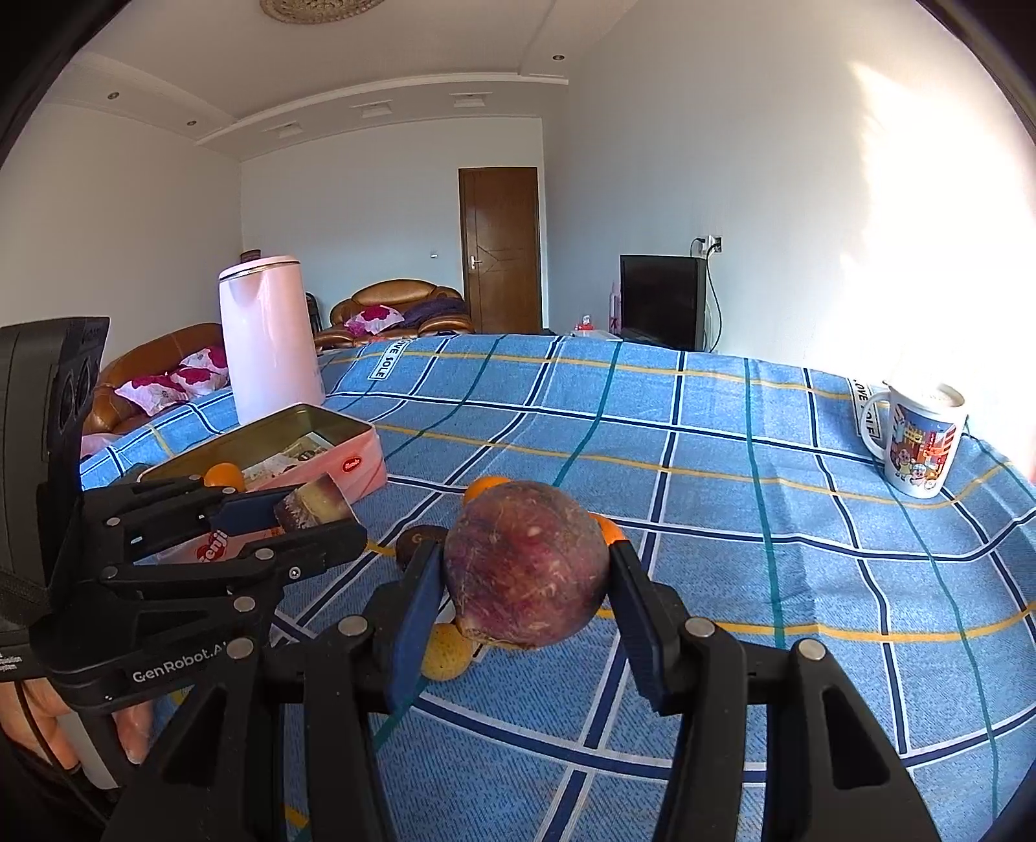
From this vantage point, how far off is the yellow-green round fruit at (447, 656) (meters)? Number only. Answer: 0.147
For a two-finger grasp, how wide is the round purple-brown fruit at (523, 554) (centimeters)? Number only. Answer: 4.5
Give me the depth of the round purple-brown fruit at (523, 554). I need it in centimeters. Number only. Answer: 9.6
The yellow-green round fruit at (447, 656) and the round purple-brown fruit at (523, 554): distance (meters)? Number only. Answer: 0.085
